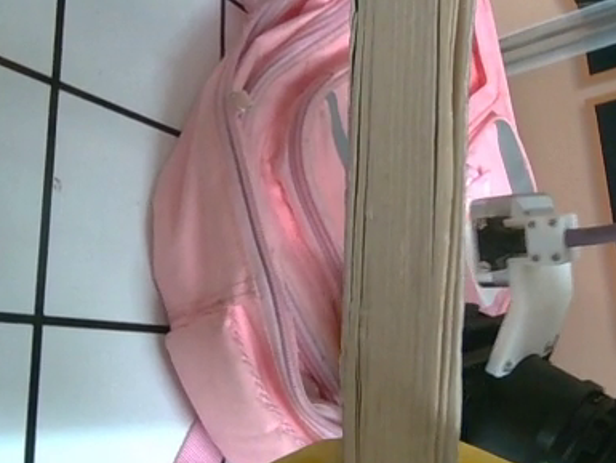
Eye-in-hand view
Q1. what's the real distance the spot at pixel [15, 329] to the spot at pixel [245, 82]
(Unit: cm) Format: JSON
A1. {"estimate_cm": 15.5}

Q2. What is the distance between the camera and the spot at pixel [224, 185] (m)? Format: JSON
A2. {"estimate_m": 0.280}

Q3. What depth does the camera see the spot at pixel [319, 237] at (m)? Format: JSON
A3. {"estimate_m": 0.312}

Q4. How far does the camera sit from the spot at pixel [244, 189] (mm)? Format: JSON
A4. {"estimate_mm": 277}

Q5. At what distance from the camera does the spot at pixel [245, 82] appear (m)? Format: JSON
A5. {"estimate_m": 0.321}

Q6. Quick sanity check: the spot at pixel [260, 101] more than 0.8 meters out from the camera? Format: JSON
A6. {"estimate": false}

